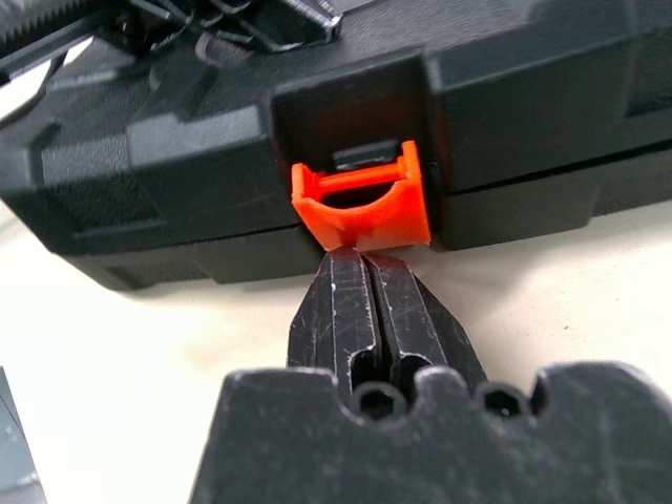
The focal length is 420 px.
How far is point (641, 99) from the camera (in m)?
0.078
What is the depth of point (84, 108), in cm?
12.5
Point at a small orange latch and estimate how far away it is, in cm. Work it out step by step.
Location: (368, 209)
Endpoints: (296, 210), (422, 191)
Size in the image = √((422 - 296)² + (210 - 191)²) = 127 px
Real size ≈ 2.8 cm
Distance = focal length × real size / size in the image = 420 × 2.8 / 127 = 9.3 cm
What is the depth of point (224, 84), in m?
0.103
